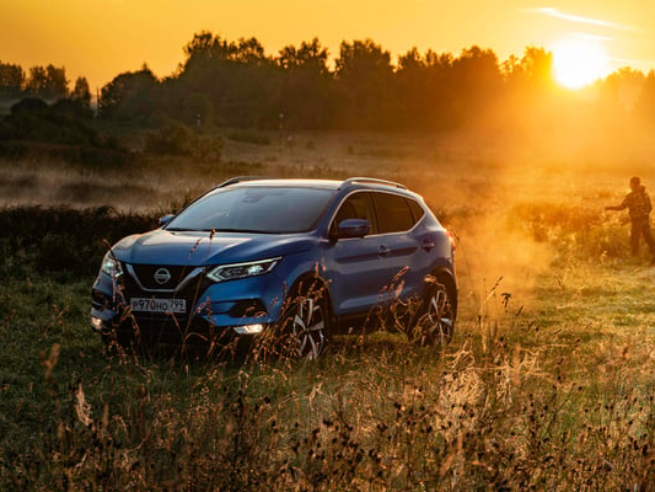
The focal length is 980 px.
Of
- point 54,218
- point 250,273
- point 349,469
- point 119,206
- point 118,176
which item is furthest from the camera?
point 118,176

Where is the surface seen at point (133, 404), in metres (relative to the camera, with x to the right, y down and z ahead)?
(-1.42, 1.16, 7.23)

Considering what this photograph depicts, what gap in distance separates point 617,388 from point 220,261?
11.4ft

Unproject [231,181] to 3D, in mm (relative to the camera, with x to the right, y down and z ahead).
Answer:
(-1055, -710, 10854)

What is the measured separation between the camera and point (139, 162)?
142 feet

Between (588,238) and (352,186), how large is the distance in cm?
1478

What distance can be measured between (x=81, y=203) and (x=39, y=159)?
393 inches

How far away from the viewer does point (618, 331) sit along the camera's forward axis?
1231cm

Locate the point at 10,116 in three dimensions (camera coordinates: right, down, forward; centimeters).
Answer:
(-1953, -799, 6094)

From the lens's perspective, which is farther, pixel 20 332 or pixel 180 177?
pixel 180 177

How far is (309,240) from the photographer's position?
920 centimetres

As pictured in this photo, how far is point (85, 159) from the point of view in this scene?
4276 centimetres

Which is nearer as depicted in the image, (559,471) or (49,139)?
(559,471)

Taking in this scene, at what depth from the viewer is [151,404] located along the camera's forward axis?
292 inches

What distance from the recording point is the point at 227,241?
29.4 feet

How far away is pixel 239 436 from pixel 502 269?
1519cm

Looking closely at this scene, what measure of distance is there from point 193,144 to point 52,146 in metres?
16.5

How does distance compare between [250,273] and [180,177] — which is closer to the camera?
[250,273]

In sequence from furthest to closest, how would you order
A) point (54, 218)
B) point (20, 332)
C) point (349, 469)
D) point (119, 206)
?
point (119, 206) > point (54, 218) > point (20, 332) > point (349, 469)

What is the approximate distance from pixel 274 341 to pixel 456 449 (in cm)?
500

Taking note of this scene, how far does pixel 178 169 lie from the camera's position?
4489cm

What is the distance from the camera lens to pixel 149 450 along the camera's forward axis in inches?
177

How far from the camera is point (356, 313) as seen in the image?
9.65 meters
